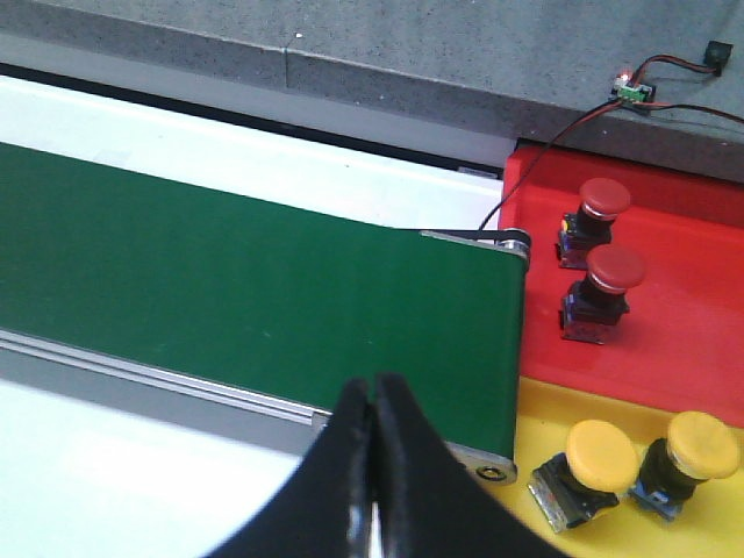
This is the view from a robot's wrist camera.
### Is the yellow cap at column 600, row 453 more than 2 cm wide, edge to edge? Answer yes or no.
Yes.

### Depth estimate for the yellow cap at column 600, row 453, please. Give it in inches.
11.7

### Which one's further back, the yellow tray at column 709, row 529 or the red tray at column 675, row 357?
red tray

